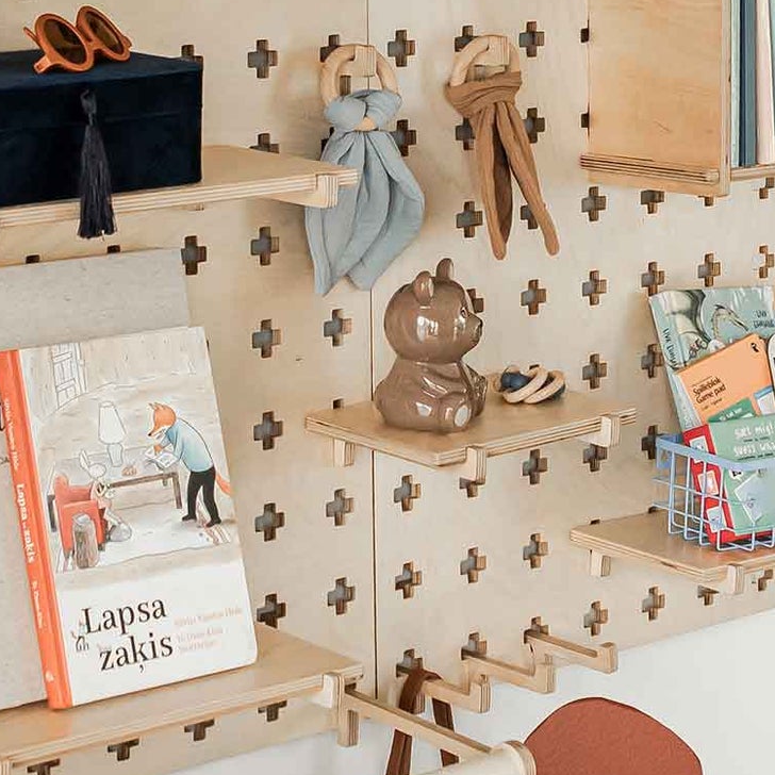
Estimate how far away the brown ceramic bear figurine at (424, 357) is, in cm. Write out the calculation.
Opposite edges: (444, 259), (444, 434)
Physical size: about 15.1 cm
Apparent size = 434 - 259 = 175 px
Focal length: about 2110 px
Distance from the camera = focal length * physical size / apparent size = 2110 * 15.1 / 175 = 182.1 cm
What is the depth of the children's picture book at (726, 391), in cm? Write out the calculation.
Opposite edges: (683, 395), (772, 370)
Physical size: about 9.0 cm
Apparent size = sqrt((772 - 683)^2 + (395 - 370)^2) = 92 px
Distance from the camera = focal length * physical size / apparent size = 2110 * 9.0 / 92 = 206.4 cm
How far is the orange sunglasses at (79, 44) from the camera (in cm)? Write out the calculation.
Opposite edges: (33, 66), (132, 48)
Physical size: about 7.3 cm
Apparent size = sqrt((132 - 33)^2 + (66 - 48)^2) = 101 px
Distance from the camera = focal length * physical size / apparent size = 2110 * 7.3 / 101 = 152.5 cm
